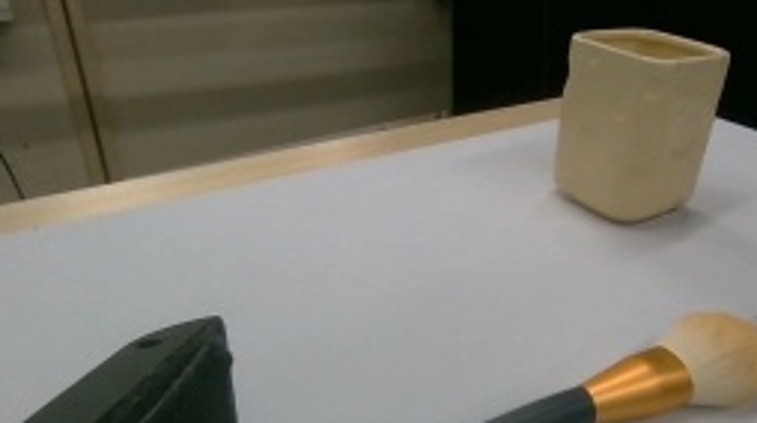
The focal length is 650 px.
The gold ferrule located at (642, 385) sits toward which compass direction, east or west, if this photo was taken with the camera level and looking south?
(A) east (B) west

(B)

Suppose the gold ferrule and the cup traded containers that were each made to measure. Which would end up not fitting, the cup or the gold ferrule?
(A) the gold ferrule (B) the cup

(B)

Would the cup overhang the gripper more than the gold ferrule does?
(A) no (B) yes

(B)

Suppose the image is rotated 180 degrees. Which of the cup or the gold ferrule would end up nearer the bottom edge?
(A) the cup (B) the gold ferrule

(A)

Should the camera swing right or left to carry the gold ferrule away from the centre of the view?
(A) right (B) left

(B)

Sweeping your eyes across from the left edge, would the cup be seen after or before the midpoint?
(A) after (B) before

(A)

